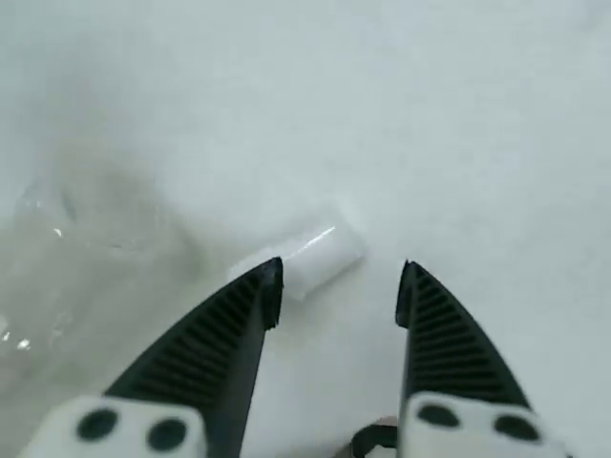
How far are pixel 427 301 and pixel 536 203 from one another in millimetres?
59

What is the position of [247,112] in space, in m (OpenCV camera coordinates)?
(-0.017, -0.034, 0.135)

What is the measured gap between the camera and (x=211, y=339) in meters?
0.100

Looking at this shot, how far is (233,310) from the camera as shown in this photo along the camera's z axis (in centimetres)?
11.0

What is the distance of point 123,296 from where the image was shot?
17.1cm

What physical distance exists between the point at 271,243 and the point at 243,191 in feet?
0.070

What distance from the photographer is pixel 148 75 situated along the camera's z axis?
13.3cm

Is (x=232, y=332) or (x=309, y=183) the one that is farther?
(x=309, y=183)

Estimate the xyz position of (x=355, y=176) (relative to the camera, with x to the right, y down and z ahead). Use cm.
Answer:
(1.8, -1.5, 14.1)

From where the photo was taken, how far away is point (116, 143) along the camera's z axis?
144 mm

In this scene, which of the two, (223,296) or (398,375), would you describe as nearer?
(223,296)

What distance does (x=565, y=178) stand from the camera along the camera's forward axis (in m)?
0.135

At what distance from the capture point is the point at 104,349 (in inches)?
7.27

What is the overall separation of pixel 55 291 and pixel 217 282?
0.218 ft

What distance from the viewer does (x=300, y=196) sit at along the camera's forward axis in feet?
0.476

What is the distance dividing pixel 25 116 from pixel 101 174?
0.029 meters

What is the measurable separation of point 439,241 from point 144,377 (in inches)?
4.02

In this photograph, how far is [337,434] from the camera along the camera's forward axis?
19.3cm

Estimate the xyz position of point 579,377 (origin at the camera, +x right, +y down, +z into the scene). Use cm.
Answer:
(10.8, 6.0, 16.9)

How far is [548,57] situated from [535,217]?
0.049 metres
